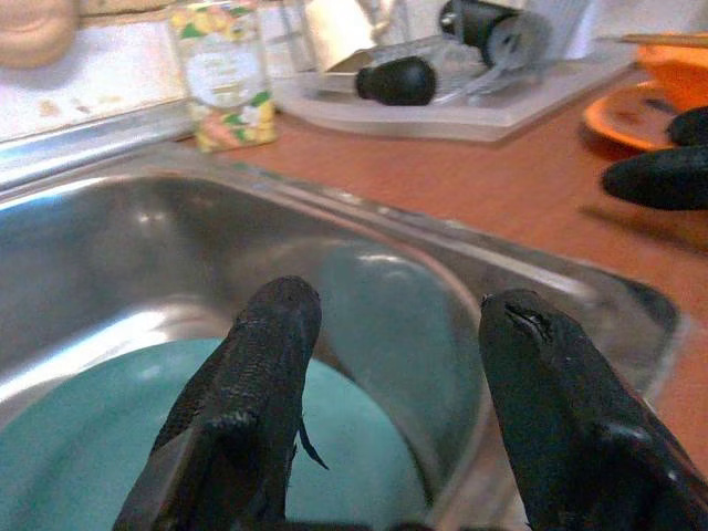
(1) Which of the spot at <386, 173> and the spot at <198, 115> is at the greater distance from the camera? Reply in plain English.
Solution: Given the spot at <386, 173> and the spot at <198, 115>, the farther one from the lens is the spot at <198, 115>.
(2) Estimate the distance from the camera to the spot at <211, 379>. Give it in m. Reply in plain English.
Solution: The estimated depth of the spot at <211, 379> from the camera is 0.067 meters.
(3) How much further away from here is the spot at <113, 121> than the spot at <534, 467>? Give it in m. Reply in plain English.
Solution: Seen from the camera, the spot at <113, 121> lies further off than the spot at <534, 467> by about 0.356 meters.
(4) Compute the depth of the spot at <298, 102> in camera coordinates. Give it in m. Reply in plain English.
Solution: The camera sees the spot at <298, 102> at a depth of 0.469 meters.
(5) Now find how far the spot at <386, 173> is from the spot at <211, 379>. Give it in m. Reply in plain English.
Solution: The Euclidean distance from the spot at <211, 379> to the spot at <386, 173> measures 0.284 meters.
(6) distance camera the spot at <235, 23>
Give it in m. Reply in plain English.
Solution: The scene depth at the spot at <235, 23> is 0.368 meters.
